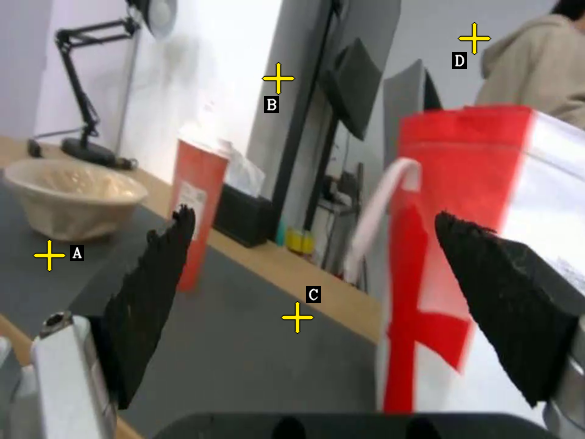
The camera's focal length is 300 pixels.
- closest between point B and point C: point C
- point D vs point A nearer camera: point A
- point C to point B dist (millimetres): 660
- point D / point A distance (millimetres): 2985
